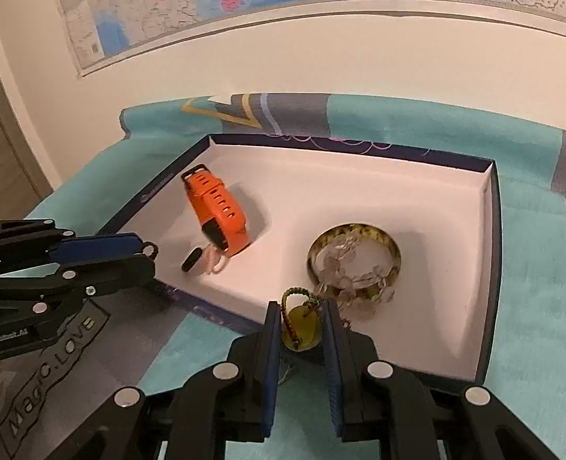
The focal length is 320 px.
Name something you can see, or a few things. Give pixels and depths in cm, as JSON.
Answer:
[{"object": "yellow disc pendant", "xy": [298, 330], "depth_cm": 11.9}]

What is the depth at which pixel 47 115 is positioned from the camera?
0.84 meters

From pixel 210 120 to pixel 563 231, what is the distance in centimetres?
44.8

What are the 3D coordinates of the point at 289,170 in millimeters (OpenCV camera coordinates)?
(6, -58, 309)

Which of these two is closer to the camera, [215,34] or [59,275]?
[59,275]

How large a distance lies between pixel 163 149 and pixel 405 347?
40.7 centimetres

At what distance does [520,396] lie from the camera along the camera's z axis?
4.59 inches

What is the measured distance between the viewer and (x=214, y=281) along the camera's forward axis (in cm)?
22.5

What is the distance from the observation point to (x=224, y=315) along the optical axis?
175 mm

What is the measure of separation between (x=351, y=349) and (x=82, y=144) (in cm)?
100.0

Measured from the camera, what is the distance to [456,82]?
258 millimetres

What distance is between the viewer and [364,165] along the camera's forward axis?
27.9 cm

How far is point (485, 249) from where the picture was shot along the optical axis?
18.8cm

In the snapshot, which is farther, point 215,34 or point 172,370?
point 215,34

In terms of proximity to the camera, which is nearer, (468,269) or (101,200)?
(468,269)

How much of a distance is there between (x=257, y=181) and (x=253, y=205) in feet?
0.12

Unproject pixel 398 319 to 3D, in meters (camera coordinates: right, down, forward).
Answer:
(0.067, 0.052, 0.173)

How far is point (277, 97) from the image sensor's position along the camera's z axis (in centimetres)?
37.0
